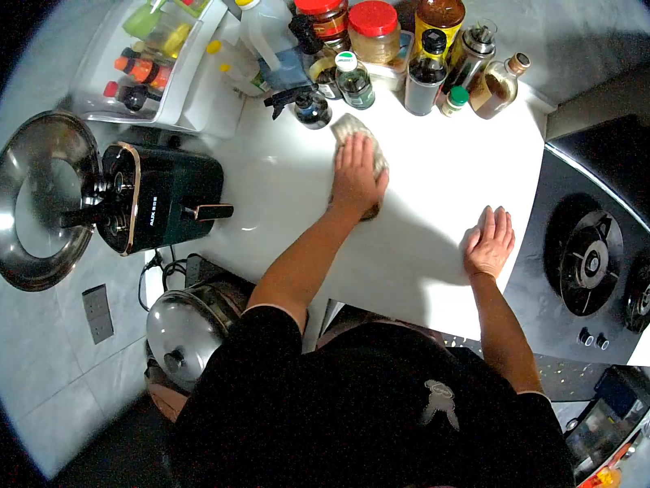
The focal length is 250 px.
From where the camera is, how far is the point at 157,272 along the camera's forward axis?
675 mm

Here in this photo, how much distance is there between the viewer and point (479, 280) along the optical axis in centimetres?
39.1

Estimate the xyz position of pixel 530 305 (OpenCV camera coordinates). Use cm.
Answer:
(48.0, 14.5, 42.9)

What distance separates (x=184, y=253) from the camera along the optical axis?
644mm

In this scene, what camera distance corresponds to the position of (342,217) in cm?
45.6

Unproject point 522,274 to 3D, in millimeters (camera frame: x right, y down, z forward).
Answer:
(444, 68, 433)

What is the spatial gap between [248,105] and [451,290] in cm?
64.5

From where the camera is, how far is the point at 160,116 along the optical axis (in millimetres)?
328

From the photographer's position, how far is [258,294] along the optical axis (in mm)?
362

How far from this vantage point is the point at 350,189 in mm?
469

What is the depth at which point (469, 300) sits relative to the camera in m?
0.494

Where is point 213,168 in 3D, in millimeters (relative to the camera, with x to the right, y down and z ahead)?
(-272, -181, 541)

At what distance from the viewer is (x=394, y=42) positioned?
0.980 ft
